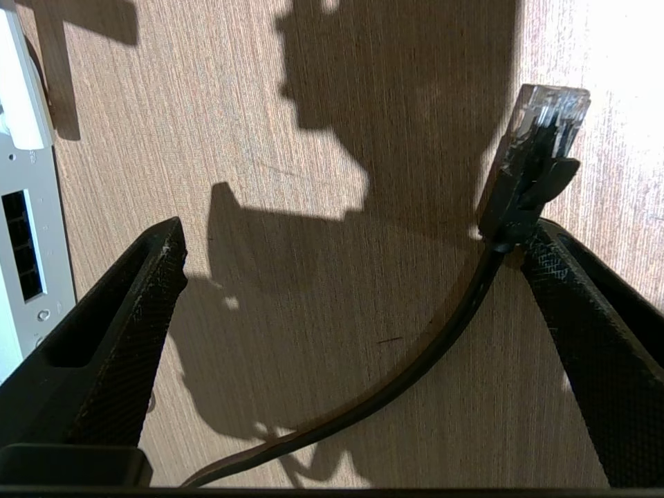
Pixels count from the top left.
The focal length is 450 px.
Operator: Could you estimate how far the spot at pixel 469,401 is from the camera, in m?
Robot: Maybe 0.154 meters.
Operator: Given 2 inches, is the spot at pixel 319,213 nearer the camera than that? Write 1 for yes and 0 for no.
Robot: 0
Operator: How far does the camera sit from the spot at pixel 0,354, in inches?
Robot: 8.3 inches, roughly.
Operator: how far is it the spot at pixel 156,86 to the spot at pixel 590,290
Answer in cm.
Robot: Roughly 14.7 centimeters in a straight line.
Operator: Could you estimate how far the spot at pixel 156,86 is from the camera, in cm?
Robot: Depth: 15.7 centimeters.
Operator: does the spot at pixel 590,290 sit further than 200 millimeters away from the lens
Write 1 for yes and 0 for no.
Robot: 0
